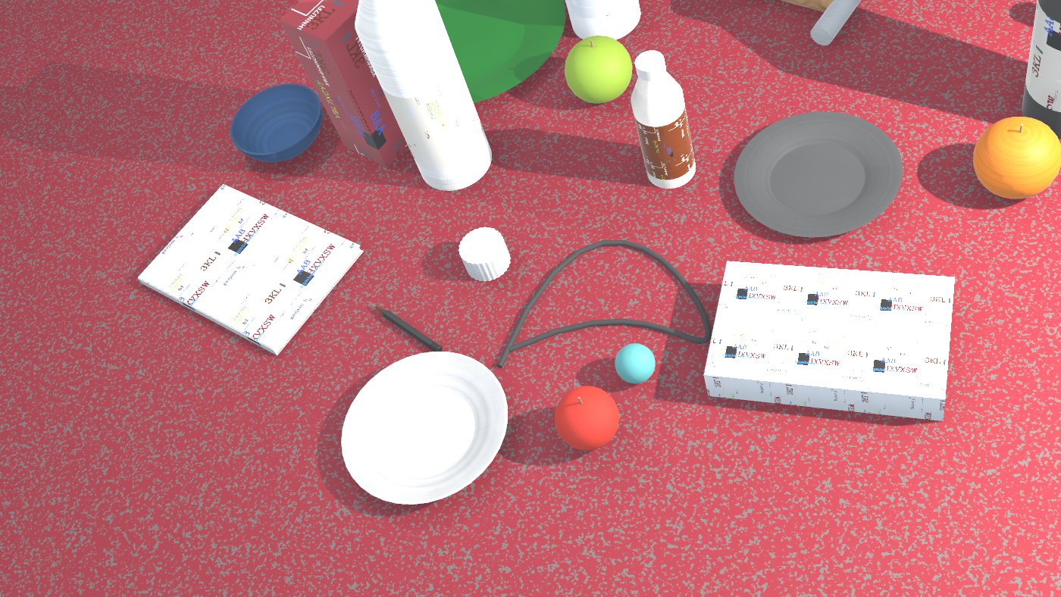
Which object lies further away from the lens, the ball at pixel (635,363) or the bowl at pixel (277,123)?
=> bowl
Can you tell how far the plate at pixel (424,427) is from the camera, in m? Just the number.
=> 1.2
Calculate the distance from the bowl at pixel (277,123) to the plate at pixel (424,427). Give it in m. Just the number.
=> 0.5
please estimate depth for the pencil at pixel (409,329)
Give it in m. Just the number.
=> 1.3
